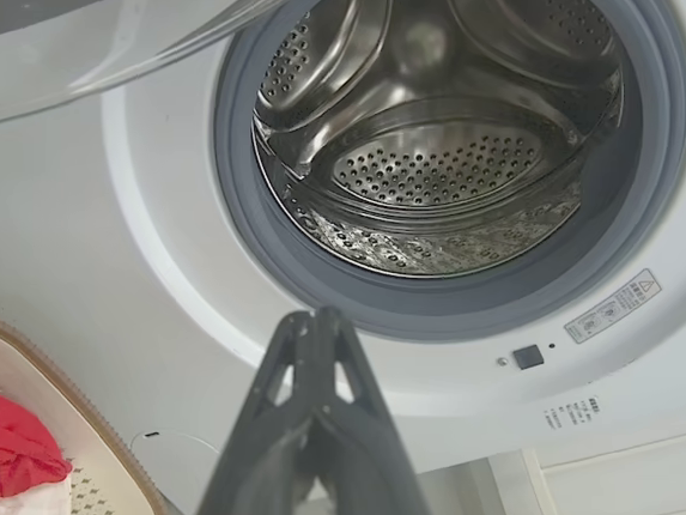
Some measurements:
How far does the spot at pixel (510, 382) sit from the spot at pixel (64, 452) in mm?
408
what's the real distance the spot at pixel (451, 156) to the spot at pixel (139, 429)
[mm]
545
Guess how far the spot at pixel (451, 156) is from the lens. [mm]
847
Work out how far the spot at pixel (557, 41) is from the spot at pixel (619, 507). [mm]
1584
Does the spot at pixel (557, 41) appear closer to the camera than the spot at pixel (139, 429) in this picture?
No.
How far from the camera would you say the spot at pixel (64, 452) is in mm?
499
If I'm looking through this camera, how far away is the spot at pixel (510, 382) in mm?
550
